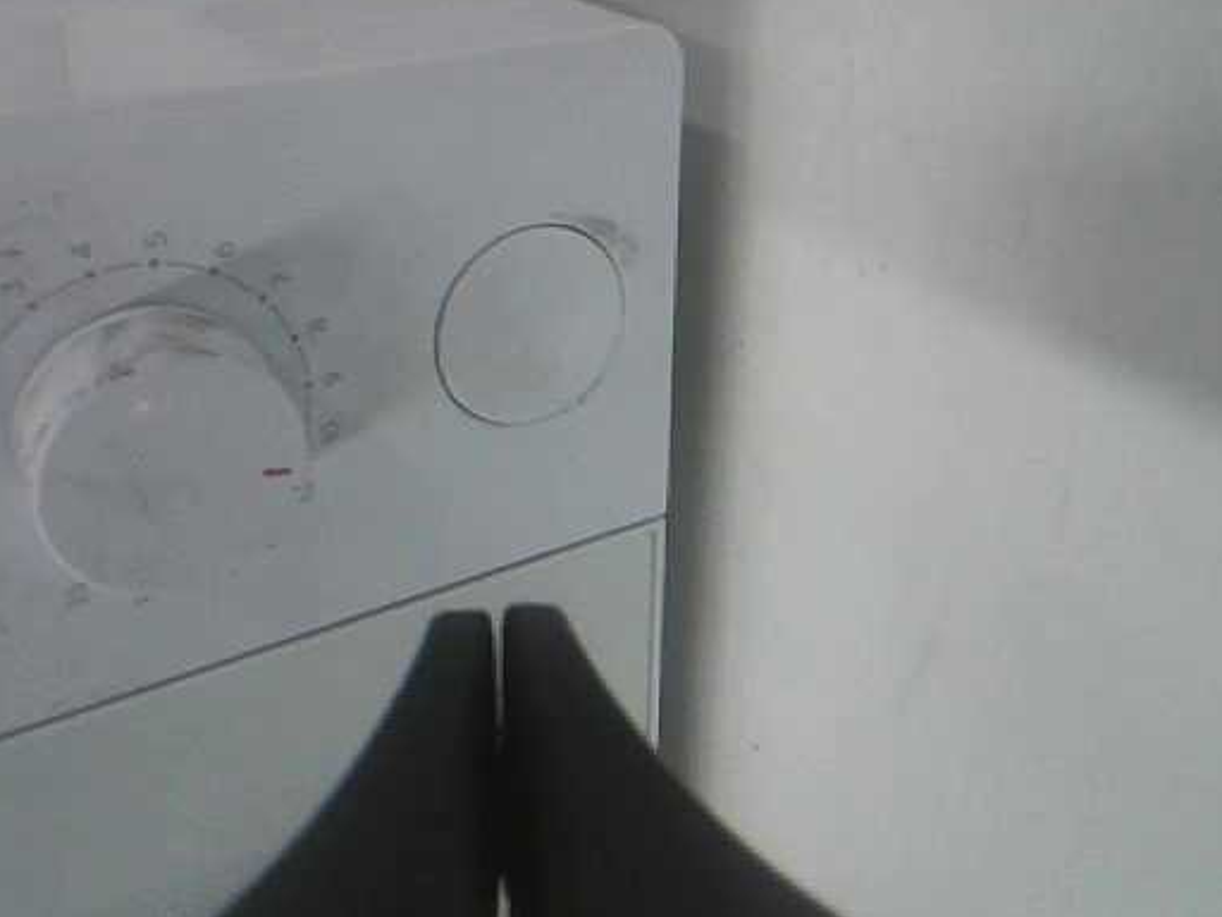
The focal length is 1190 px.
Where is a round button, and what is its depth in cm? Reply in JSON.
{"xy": [533, 323], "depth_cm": 19.3}
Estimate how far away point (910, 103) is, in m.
0.171
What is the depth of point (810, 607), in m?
0.213
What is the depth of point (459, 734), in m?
0.092
